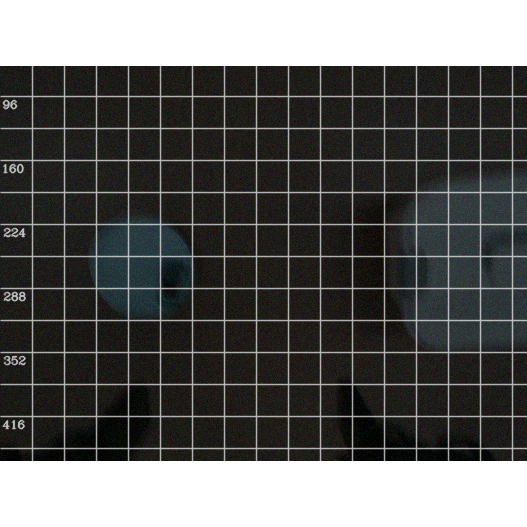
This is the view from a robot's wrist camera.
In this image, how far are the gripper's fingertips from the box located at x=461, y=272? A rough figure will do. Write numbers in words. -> three hundred eighty millimetres
